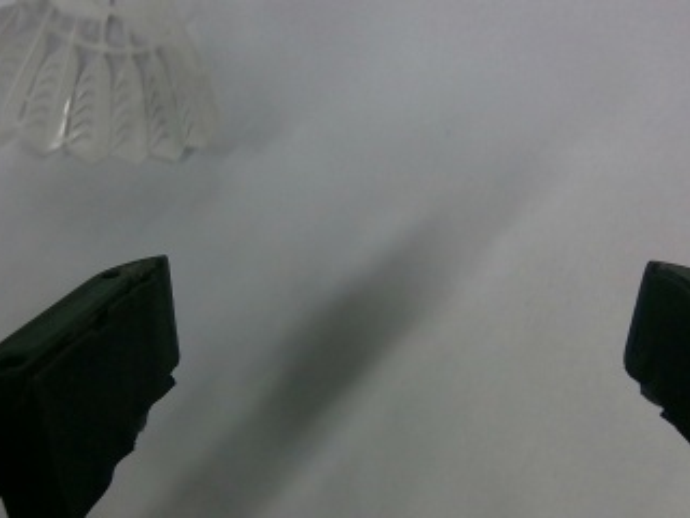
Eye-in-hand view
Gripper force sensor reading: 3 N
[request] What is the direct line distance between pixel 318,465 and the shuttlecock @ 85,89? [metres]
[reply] 0.138 metres
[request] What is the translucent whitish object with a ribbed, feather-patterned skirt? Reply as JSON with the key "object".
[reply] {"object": "shuttlecock"}
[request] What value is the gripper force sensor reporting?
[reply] The gripper force sensor is reporting 3 N.
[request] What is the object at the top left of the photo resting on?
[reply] A pale, plain surface
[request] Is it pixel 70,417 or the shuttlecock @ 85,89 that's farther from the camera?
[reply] The shuttlecock @ 85,89
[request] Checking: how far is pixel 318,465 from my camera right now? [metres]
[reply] 0.150 metres
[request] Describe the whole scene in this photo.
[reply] A robot gripper's two dark jaws are open over a plain, pale grey-white surface, one at each side of the view. A translucent white shuttlecock is partly visible in the top left corner. A blurry dark shadow runs diagonally across the surface.
